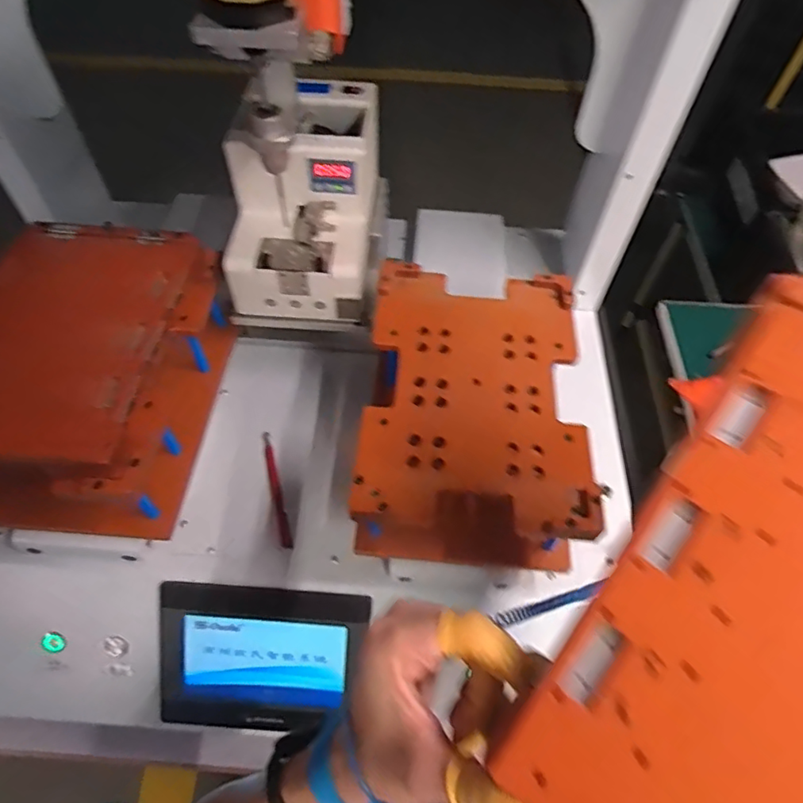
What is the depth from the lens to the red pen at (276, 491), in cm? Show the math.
Edges: (263, 434), (288, 549)
Real span across the line of sight ≈ 12.2 cm
Span in the image = √((288 − 263)² + (549 − 434)²) = 118 px
Focal length ≈ 550 px
Depth = focal length × real span ÷ span in the image = 550 × 12.2 ÷ 118 = 56.9 cm
